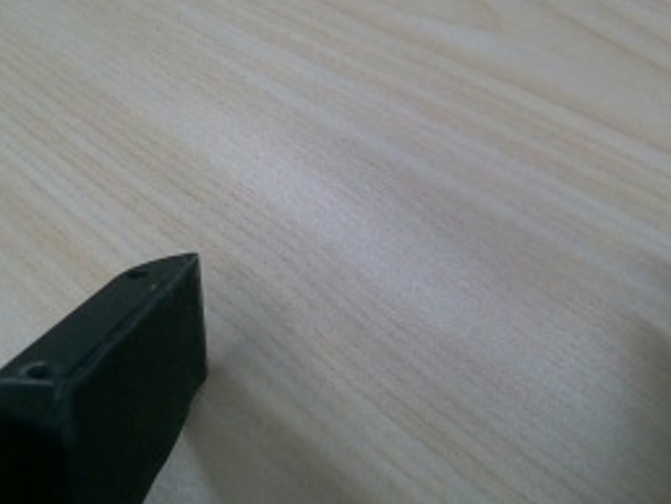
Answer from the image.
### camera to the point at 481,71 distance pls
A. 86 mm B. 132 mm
B.

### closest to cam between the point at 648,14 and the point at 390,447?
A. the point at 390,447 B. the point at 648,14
A.

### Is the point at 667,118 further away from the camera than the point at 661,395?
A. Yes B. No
A.

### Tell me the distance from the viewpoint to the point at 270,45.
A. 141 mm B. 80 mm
A.

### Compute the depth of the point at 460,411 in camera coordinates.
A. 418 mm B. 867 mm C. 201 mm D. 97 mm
D.

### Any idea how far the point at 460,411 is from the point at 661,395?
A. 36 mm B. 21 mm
A.

